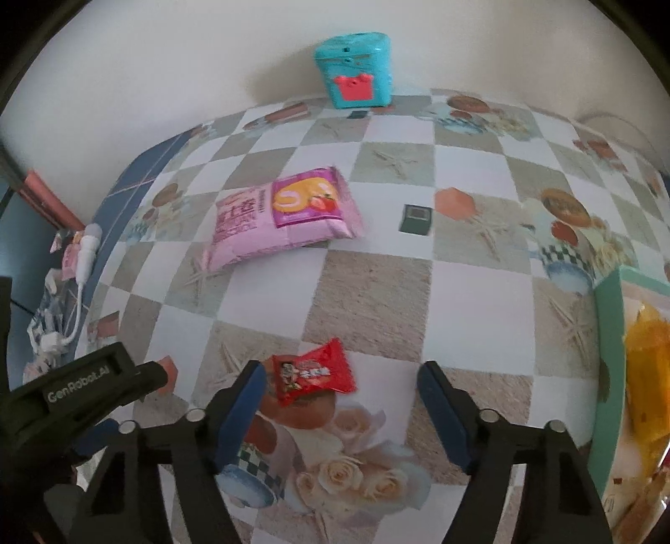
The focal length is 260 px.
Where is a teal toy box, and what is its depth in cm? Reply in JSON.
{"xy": [350, 87], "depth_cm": 21.5}
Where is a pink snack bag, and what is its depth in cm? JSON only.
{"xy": [310, 206], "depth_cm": 14.0}
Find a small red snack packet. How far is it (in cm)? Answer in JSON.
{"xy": [322, 369], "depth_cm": 12.2}
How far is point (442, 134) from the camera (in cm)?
19.4
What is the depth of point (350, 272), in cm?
15.3
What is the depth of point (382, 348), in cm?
13.1
